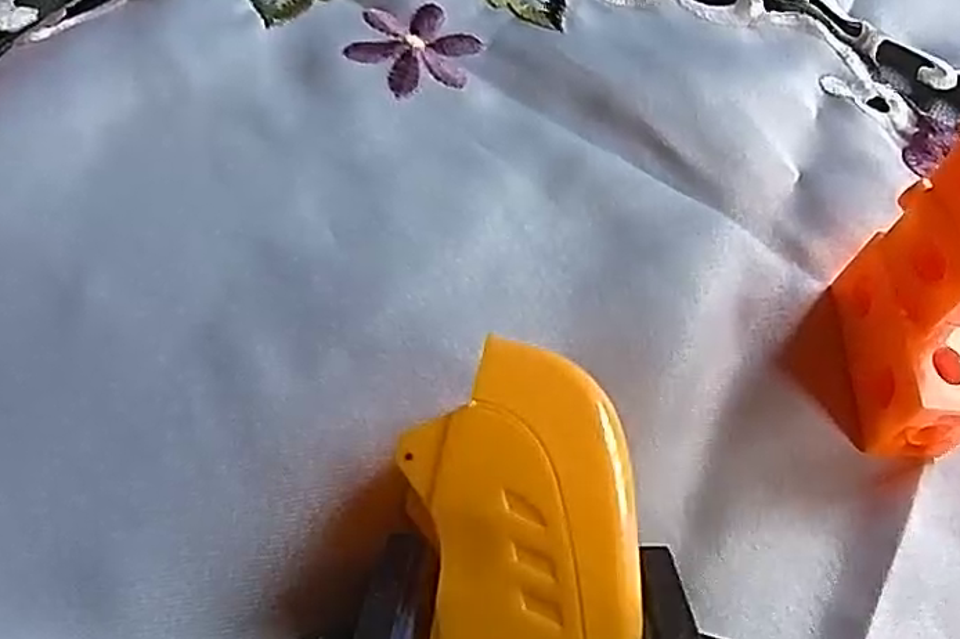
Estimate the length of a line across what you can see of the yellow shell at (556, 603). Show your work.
Physical size: about 2.6 cm
Opposite edges: (433, 608), (640, 600)
Size in pixels = sqrt((640 - 433)^2 + (608 - 600)^2) = 207 px
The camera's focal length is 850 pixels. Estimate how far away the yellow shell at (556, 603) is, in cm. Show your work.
Depth = focal length * physical size / size in pixels = 850 * 2.6 / 207 = 10.7 cm
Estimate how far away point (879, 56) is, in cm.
21.4
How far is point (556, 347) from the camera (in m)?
0.14
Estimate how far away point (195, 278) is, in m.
0.14
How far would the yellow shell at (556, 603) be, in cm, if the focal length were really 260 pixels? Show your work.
Depth = focal length * physical size / size in pixels = 260 * 2.6 / 207 = 3.3 cm
